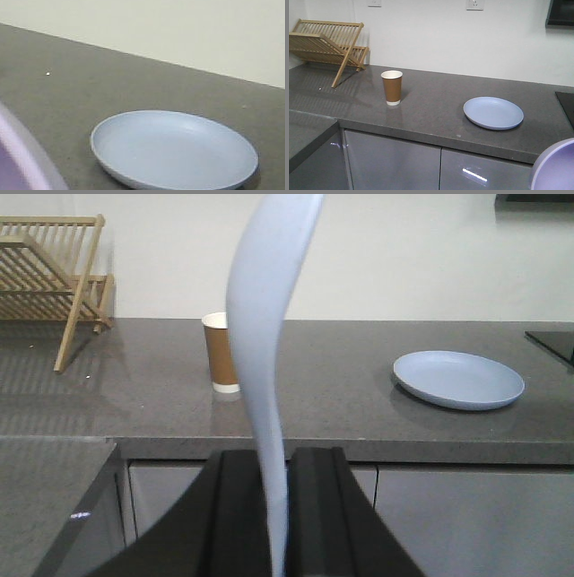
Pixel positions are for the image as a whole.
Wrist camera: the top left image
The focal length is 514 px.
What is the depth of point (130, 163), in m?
0.69
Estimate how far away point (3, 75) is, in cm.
97.0
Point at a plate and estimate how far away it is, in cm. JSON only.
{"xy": [175, 153], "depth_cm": 72.6}
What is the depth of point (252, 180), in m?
0.69
